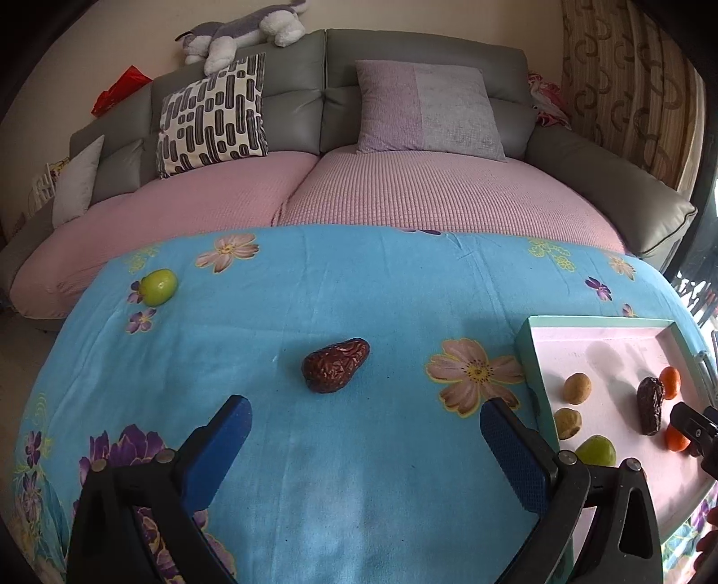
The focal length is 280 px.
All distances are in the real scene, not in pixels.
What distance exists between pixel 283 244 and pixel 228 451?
0.904 ft

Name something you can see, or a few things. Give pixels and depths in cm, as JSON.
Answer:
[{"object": "wrinkled dark-red date", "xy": [335, 372], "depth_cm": 18.3}, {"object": "blue flowered cloth", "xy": [359, 292], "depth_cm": 26.3}, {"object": "small green round fruit", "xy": [157, 286], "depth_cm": 24.6}]

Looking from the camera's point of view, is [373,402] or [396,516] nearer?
[396,516]

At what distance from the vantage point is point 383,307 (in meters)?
0.251

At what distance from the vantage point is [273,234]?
33.2 cm

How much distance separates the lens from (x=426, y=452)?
0.533 ft

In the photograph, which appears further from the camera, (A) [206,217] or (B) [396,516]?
(A) [206,217]

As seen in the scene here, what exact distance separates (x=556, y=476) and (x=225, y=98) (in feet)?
3.137

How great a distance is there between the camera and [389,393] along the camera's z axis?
0.195m

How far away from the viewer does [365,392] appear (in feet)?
0.639

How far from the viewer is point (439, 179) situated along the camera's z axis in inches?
18.14

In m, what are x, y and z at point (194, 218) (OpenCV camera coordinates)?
(-0.315, -0.183, 0.417)

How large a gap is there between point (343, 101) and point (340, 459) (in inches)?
36.68

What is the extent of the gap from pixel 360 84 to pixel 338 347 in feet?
2.705

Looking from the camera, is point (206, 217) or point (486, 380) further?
point (206, 217)

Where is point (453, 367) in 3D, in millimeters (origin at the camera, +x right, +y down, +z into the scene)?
(71, 40, 208)

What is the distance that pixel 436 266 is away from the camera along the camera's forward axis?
0.289 metres

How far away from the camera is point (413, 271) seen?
0.283 meters
